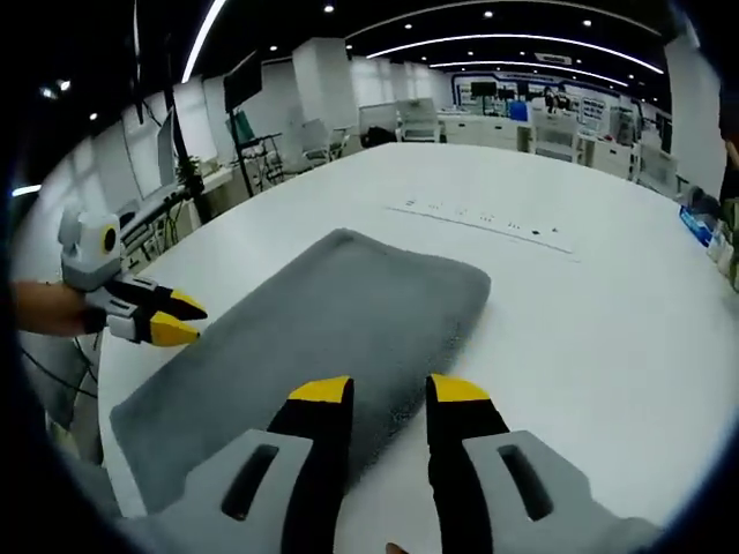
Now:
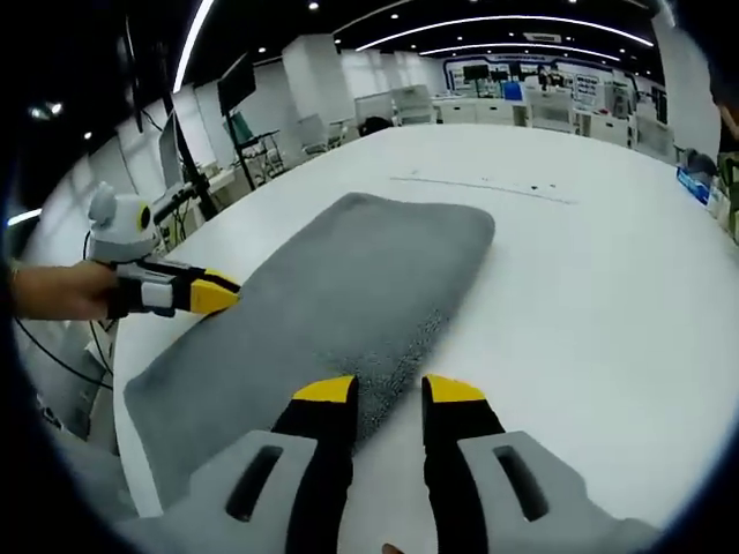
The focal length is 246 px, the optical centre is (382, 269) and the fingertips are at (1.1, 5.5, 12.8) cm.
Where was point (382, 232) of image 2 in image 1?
[368, 282]
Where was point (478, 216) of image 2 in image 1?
[474, 275]
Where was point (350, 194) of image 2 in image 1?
[337, 231]
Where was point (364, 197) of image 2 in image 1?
[352, 236]
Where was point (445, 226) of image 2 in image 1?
[436, 283]
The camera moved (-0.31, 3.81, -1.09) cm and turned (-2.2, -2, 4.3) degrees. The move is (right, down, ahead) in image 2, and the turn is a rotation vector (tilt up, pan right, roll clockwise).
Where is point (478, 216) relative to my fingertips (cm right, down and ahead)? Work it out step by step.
Match in image 1: (474, 275)
Lens distortion: too large to triangulate
Depth ≈ 20.2 cm
Right of the camera ≈ 8.5 cm
Down from the camera ≈ -4.7 cm
Offset = (right, down, depth) − fingertips = (8.5, -4.7, 20.2) − (1.1, 5.5, 12.8) = (7.4, -10.2, 7.4) cm
Is that point where the fingertips would close? no
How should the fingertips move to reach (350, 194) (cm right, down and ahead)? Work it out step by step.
Match in image 1: (337, 231)
Lens distortion: too large to triangulate
Depth ≈ 28.2 cm
Right of the camera ≈ -3.8 cm
Down from the camera ≈ -9.0 cm
Offset = (right, down, depth) − fingertips = (-3.8, -9.0, 28.2) − (1.1, 5.5, 12.8) = (-4.9, -14.5, 15.4) cm
Is that point where the fingertips would close? no
